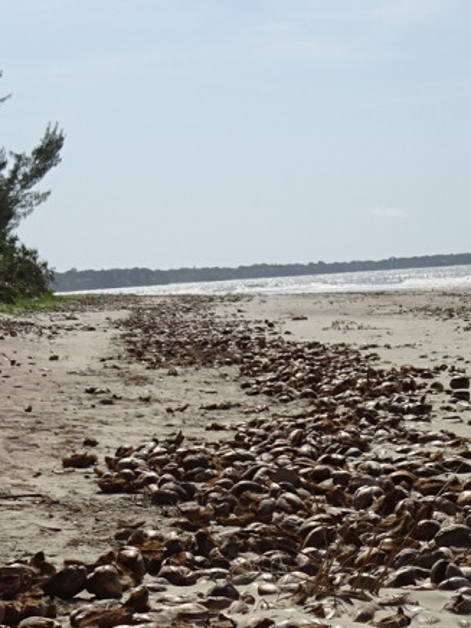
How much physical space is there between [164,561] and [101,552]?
492 mm

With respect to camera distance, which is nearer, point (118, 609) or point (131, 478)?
point (118, 609)

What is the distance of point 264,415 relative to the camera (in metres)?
11.5

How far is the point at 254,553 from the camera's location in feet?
20.0

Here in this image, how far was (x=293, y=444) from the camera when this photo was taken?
936cm

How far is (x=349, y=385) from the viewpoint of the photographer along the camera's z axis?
12.8 meters

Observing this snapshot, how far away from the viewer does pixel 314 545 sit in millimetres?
6267

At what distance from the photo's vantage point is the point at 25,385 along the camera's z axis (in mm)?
12349

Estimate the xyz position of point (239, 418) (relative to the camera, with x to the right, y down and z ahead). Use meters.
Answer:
(0.04, 0.98, 11.33)

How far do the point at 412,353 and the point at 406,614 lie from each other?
1232cm

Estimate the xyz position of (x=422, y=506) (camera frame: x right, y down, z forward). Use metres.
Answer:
(1.02, 1.05, 6.56)

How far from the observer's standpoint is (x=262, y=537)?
626 centimetres

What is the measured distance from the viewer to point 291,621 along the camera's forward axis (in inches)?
179

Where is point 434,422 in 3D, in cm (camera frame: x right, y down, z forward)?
(171, 94, 1048)

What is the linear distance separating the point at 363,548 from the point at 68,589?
5.39 ft

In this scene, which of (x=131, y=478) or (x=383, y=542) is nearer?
(x=383, y=542)

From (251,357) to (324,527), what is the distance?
10.4m

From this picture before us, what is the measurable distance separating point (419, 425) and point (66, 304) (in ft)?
85.5

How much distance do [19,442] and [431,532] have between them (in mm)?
4067

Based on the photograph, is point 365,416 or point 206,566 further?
point 365,416

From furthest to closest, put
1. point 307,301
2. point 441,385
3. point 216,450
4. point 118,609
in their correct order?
point 307,301
point 441,385
point 216,450
point 118,609

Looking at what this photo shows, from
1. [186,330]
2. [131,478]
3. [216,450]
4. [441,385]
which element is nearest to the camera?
[131,478]

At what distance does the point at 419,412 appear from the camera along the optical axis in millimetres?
10897
